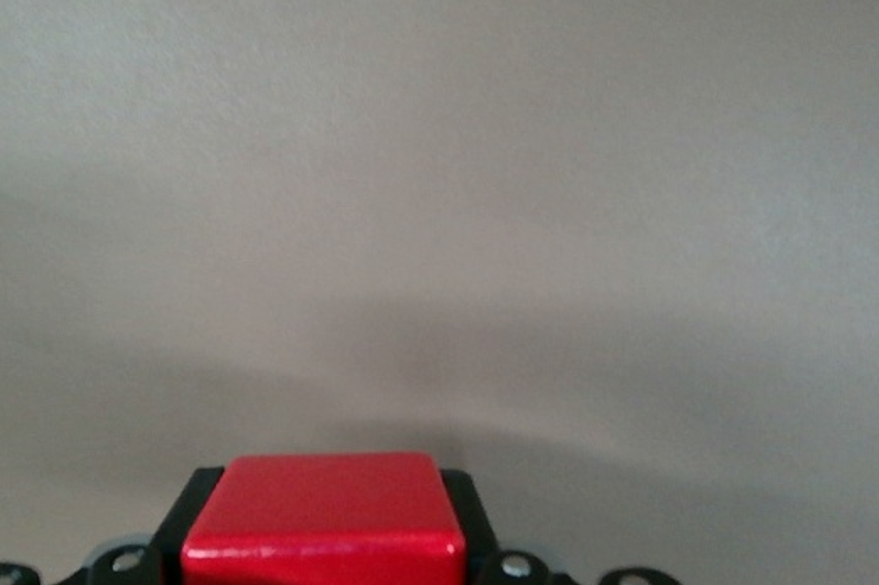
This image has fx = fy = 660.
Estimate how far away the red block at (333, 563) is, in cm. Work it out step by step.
Actual span ≈ 5.1 cm
Edges: (183, 563), (464, 563)
Apparent span = 464 - 183 = 281 px
Depth = focal length · actual span / apparent span = 660 · 5.1 / 281 = 12.0 cm
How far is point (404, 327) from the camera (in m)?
0.238
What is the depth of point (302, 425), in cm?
24.3
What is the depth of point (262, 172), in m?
0.234
